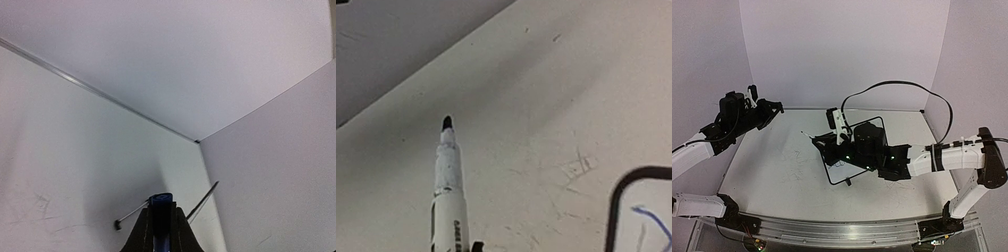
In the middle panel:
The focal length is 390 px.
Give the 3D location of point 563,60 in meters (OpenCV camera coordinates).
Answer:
(0.090, -0.096, 0.580)

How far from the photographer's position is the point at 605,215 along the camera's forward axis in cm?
39.1

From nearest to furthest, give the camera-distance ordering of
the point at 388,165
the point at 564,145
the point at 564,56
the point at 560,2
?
the point at 564,145
the point at 388,165
the point at 564,56
the point at 560,2

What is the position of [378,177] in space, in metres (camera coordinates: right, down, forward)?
(-0.165, 0.071, 0.502)

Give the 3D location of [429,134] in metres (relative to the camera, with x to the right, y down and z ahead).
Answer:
(-0.103, 0.012, 0.537)

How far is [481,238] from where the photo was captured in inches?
16.01

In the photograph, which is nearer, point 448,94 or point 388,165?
point 388,165

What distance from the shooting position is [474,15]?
2.384ft

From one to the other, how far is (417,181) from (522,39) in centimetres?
30.4

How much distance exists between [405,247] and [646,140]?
0.299 m

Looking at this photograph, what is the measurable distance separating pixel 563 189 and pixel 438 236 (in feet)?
1.119

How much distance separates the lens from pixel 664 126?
449mm

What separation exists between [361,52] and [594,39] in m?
0.375

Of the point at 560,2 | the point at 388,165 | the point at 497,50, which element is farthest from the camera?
the point at 560,2

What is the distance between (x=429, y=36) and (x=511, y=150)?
305 mm

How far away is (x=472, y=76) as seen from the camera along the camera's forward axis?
23.85 inches

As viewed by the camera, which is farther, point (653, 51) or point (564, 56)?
point (564, 56)

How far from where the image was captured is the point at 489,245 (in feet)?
1.310

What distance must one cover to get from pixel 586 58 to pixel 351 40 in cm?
36.7

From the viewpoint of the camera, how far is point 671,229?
0.631 ft

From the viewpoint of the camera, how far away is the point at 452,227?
9.9cm

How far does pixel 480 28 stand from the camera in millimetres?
705
